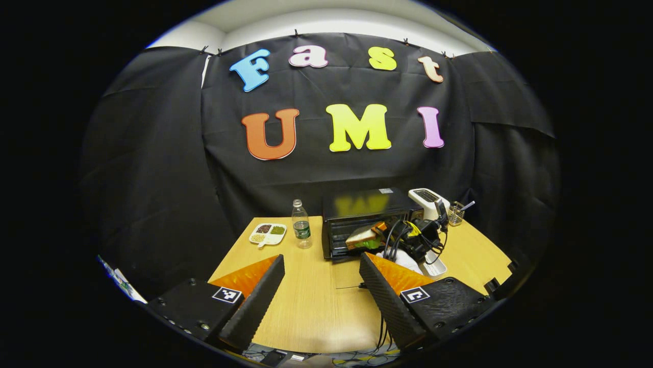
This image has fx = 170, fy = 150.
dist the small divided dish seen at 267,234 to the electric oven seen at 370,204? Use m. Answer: 0.452 metres
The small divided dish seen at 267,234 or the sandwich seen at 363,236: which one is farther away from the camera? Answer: the small divided dish
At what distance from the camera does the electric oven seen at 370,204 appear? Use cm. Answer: 52.1 centimetres
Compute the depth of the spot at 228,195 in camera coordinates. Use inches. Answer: 33.5 inches
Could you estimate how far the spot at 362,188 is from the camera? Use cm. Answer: 87.8 centimetres
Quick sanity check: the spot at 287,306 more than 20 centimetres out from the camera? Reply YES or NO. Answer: YES
